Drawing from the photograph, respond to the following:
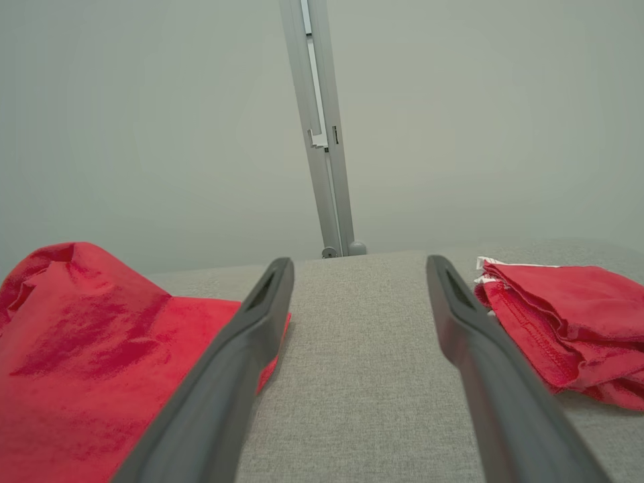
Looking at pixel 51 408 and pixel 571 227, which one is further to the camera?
pixel 571 227

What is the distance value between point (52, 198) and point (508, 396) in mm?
988

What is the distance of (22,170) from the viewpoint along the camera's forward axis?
76.7 centimetres

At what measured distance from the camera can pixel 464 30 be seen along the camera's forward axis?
21.89 inches

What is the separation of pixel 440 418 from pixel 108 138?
79.4 centimetres

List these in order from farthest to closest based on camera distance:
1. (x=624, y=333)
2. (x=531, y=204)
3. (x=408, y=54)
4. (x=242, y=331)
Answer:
(x=531, y=204)
(x=408, y=54)
(x=624, y=333)
(x=242, y=331)

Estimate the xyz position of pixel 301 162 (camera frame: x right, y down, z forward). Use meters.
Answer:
(-0.041, -0.165, 0.692)

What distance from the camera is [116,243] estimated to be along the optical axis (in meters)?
0.828

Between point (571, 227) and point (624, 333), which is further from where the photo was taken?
point (571, 227)

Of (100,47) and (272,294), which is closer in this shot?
(272,294)

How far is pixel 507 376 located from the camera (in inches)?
2.53

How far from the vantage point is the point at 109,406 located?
0.226 m

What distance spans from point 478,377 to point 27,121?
961mm

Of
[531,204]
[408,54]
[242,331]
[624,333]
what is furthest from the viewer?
[531,204]

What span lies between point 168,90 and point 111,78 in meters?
0.114

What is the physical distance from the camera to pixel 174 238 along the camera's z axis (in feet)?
2.641

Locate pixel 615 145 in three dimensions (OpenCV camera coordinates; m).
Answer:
(0.585, -0.193, 0.601)

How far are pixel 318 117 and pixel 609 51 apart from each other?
1.789ft

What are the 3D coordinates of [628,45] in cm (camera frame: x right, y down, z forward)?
(54.9, -35.3, 52.6)

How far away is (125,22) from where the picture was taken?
2.008 feet

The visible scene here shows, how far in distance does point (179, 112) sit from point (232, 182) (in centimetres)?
16.7

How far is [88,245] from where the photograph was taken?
30.5cm

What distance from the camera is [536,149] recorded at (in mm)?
626
